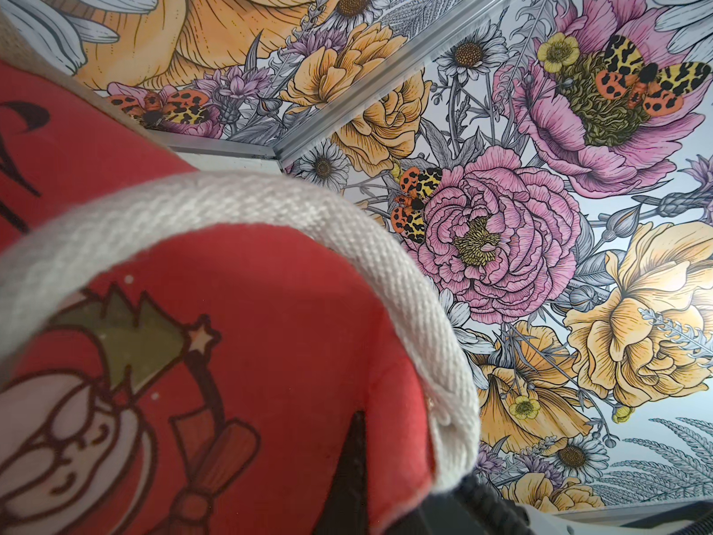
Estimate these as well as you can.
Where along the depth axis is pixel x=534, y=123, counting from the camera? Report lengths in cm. 54.1
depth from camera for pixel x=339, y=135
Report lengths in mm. 670
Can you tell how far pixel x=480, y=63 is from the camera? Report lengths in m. 0.546
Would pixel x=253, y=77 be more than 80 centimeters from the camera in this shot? no
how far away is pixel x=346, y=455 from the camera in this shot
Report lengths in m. 0.074
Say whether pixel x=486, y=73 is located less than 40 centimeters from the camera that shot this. no
